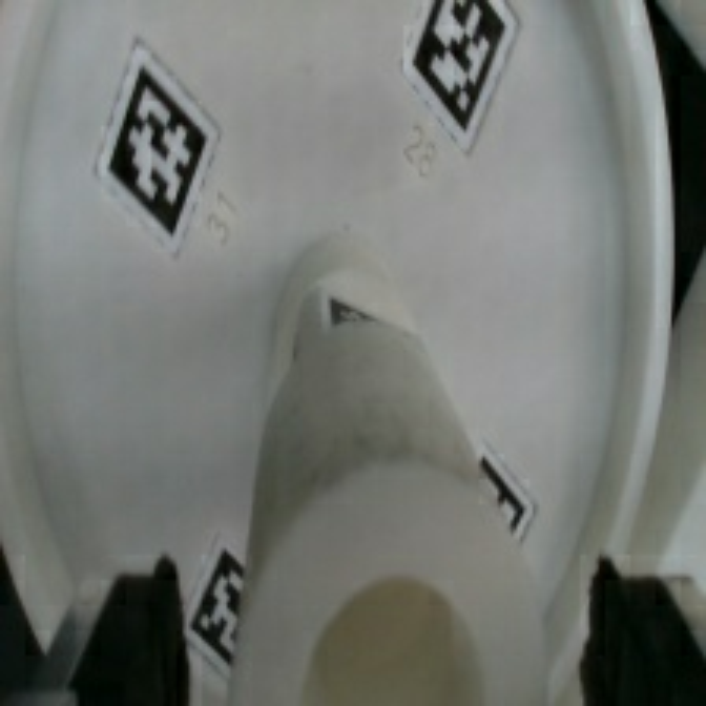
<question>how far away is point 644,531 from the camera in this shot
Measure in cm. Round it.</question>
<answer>Depth: 17 cm.</answer>
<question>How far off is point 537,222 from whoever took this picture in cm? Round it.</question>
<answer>The camera is 16 cm from point 537,222.</answer>
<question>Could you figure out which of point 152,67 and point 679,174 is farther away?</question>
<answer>That's point 679,174.</answer>
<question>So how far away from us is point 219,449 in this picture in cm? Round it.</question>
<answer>That's 16 cm.</answer>
